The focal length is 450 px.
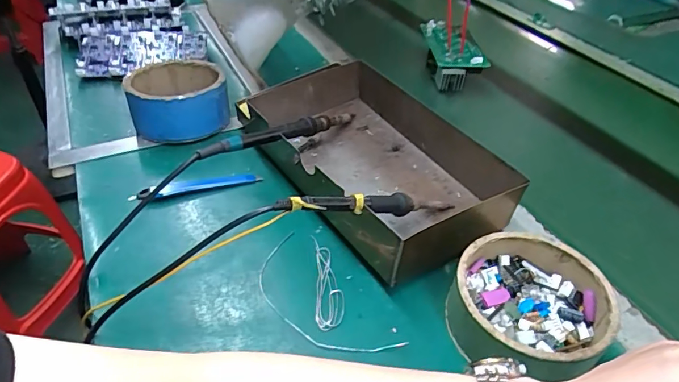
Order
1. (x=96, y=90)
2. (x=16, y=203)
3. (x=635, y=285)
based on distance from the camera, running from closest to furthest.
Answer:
(x=635, y=285), (x=96, y=90), (x=16, y=203)

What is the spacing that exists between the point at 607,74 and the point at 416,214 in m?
0.552

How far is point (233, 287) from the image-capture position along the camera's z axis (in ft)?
1.332

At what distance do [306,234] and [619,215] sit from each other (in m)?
0.351

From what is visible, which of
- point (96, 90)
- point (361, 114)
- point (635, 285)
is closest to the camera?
point (635, 285)

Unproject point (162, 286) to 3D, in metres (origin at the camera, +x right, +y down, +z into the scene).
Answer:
(-0.156, 0.084, 0.401)

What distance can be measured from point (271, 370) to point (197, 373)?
0.044 meters

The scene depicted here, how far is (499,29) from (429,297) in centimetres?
58.9

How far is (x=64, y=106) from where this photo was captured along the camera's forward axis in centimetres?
61.2

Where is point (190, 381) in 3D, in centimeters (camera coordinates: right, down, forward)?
(-8.7, 11.1, 26.5)

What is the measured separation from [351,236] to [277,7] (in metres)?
0.318

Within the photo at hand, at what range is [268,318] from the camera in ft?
1.266

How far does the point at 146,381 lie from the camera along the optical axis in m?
0.258

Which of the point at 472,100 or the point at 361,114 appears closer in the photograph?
the point at 361,114

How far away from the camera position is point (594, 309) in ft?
1.205

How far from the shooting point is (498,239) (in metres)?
0.402

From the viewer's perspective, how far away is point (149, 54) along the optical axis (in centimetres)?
71.7

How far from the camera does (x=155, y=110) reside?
54.7 cm

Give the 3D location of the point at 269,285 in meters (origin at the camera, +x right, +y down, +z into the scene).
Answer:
(-0.063, 0.085, 0.411)

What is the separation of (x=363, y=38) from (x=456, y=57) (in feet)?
1.375

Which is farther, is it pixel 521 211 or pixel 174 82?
pixel 174 82

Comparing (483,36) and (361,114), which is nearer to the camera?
(361,114)

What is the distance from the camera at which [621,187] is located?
1.745 feet
